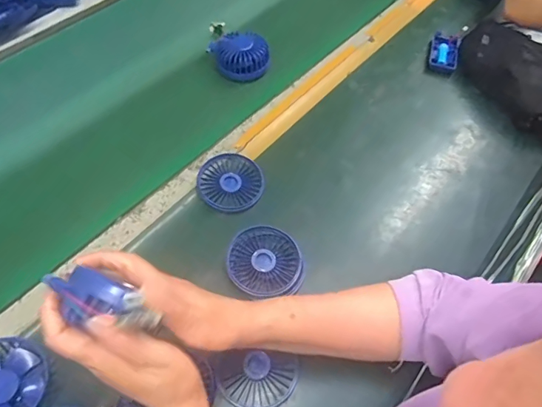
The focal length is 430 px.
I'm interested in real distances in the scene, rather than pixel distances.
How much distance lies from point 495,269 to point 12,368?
0.557 metres

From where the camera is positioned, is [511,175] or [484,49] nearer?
[511,175]

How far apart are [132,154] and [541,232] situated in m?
0.621

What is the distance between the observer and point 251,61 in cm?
68.0

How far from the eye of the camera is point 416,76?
0.722 m

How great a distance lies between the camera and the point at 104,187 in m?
0.719

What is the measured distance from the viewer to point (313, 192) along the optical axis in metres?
0.597

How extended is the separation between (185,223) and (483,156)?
446 mm

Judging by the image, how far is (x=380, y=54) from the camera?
2.421 ft

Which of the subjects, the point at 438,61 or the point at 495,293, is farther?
the point at 438,61

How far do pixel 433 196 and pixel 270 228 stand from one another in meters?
0.241

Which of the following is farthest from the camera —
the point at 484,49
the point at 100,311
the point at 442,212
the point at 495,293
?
the point at 484,49

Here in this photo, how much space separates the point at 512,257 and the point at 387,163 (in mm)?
203

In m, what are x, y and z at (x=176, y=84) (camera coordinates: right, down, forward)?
(-0.155, -0.196, 0.706)

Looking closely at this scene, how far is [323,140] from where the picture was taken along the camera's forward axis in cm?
63.1

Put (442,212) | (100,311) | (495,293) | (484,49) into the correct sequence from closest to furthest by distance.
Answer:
(100,311), (495,293), (442,212), (484,49)

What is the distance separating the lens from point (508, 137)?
0.659 metres

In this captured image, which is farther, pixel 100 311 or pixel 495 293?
pixel 495 293

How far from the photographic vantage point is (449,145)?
65.2 cm

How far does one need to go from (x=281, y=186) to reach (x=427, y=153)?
0.227 meters

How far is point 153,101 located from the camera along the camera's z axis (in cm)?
70.4

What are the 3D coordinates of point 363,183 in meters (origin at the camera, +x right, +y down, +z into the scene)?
(0.130, -0.029, 0.606)

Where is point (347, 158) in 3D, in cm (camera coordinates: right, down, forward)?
(11.2, -6.5, 62.4)
